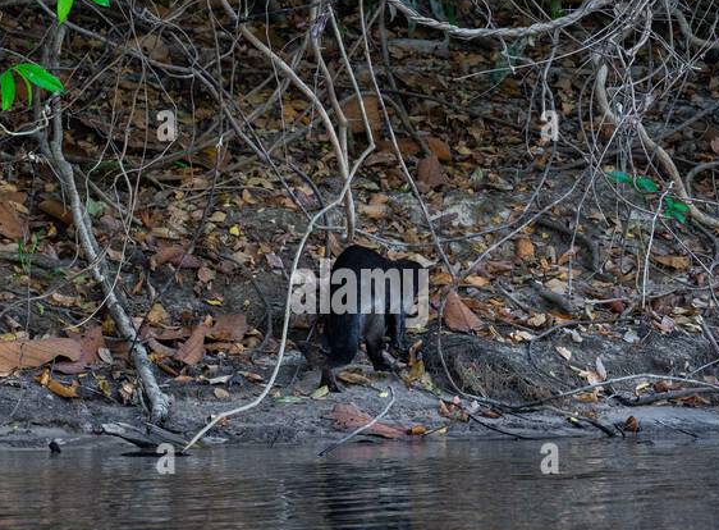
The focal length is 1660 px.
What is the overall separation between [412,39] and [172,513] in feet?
20.4

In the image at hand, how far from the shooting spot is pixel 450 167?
985 cm

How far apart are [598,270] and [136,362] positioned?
2770 millimetres

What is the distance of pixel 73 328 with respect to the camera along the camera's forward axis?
7933 millimetres

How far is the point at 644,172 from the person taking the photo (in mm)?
10099

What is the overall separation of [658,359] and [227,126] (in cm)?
274

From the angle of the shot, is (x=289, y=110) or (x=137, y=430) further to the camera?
(x=289, y=110)

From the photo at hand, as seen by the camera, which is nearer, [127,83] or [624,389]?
[624,389]

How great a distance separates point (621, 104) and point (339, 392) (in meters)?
2.51

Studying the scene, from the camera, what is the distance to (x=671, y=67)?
10235 millimetres

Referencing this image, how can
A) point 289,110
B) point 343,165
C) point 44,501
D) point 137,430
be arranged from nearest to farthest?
1. point 44,501
2. point 137,430
3. point 343,165
4. point 289,110

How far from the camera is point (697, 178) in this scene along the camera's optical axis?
996cm

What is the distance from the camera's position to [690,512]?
4812mm

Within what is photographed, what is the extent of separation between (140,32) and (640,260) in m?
3.11

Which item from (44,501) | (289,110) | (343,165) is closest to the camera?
(44,501)

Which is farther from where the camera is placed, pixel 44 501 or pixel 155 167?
pixel 155 167

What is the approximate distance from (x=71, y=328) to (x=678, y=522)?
4.06 m

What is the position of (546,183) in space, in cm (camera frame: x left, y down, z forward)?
(-109, -47, 964)

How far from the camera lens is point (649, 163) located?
32.9 feet

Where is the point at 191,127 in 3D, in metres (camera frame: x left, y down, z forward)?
(0.95, -0.78, 9.44)

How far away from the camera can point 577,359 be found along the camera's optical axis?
817 centimetres

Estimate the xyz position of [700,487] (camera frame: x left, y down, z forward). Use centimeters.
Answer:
(-112, 73, 542)

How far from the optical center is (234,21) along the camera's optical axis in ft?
29.3
